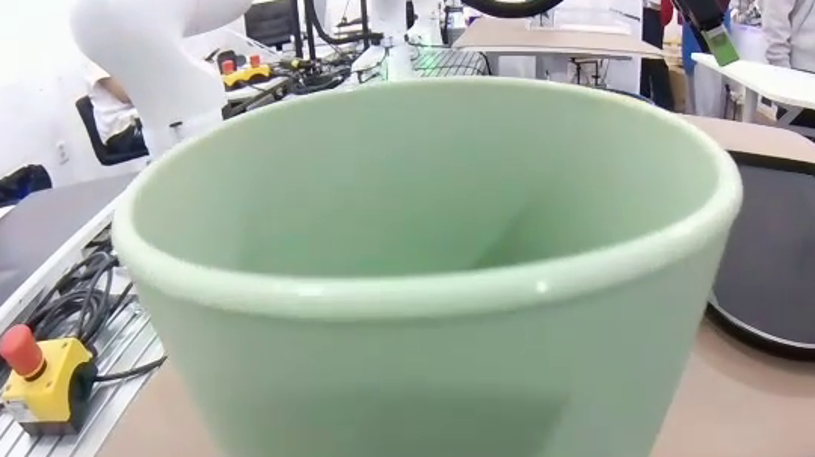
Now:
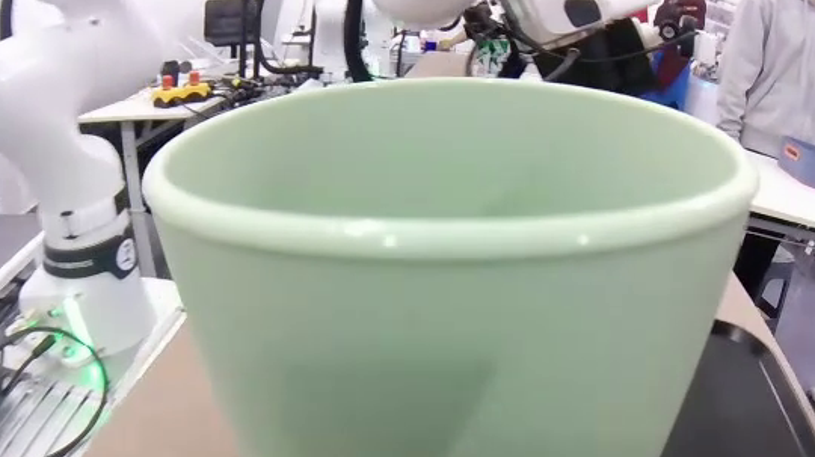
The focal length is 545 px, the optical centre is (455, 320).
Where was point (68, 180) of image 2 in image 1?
[176, 92]
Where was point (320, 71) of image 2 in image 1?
[380, 37]
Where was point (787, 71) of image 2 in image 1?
out of view
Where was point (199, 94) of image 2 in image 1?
[262, 74]
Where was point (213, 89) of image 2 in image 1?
[273, 71]
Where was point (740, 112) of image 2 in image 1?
[786, 35]
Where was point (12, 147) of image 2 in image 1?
[122, 59]
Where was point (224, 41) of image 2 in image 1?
[268, 42]
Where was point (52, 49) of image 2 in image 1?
out of view
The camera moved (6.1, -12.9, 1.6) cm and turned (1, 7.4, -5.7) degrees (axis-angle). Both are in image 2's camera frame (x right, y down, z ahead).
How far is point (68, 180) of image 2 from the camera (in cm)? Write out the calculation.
In image 1: (176, 92)
Lens distortion: too large to triangulate
Estimated depth ≈ 45.2 cm
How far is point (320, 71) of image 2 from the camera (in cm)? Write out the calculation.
In image 1: (380, 37)
Lens distortion: too large to triangulate
Estimated depth ≈ 147.6 cm
